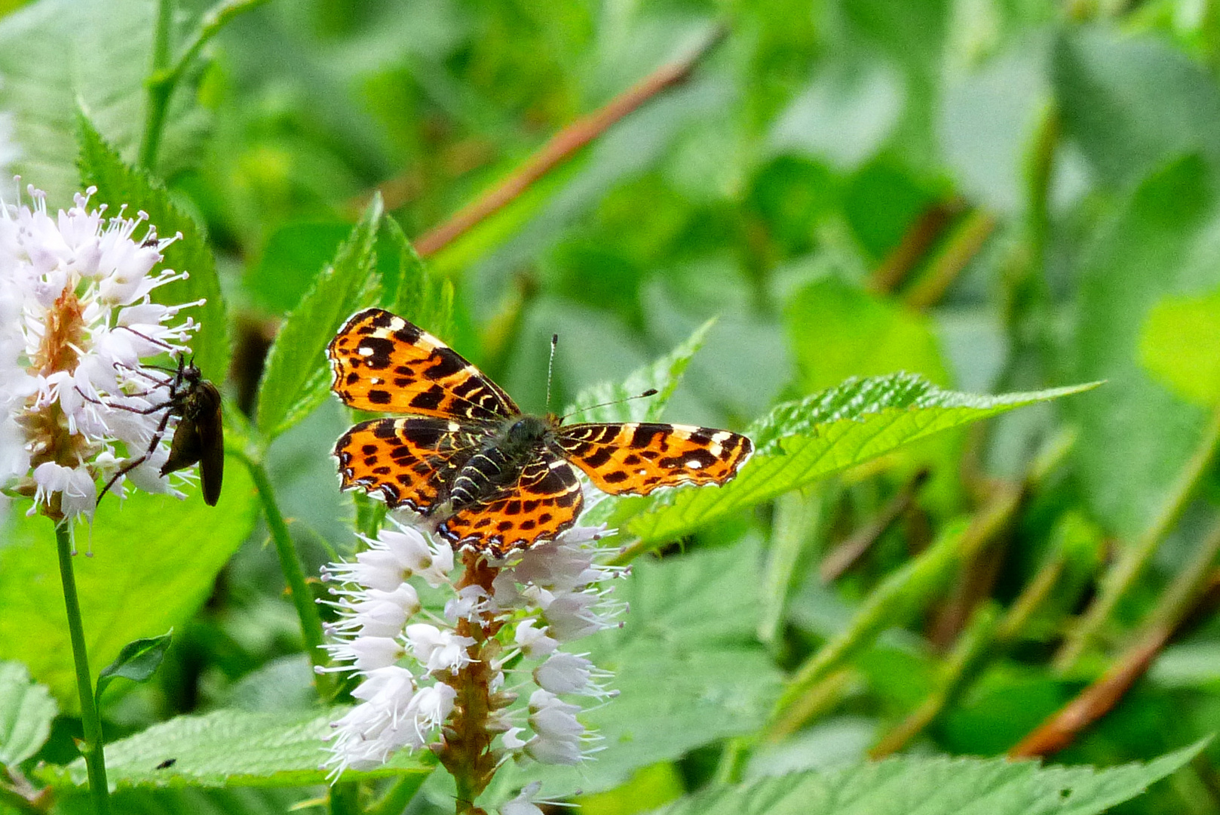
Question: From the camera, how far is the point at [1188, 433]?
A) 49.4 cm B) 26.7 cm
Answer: B

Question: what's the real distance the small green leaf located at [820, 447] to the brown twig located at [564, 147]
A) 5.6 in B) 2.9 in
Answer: A

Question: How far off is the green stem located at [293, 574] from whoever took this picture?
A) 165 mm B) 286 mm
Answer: A

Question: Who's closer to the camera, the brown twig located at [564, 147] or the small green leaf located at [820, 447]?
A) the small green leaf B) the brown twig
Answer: A

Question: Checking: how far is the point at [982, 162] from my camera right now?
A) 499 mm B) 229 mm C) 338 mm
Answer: C

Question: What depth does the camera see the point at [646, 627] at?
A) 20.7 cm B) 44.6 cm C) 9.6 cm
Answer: A

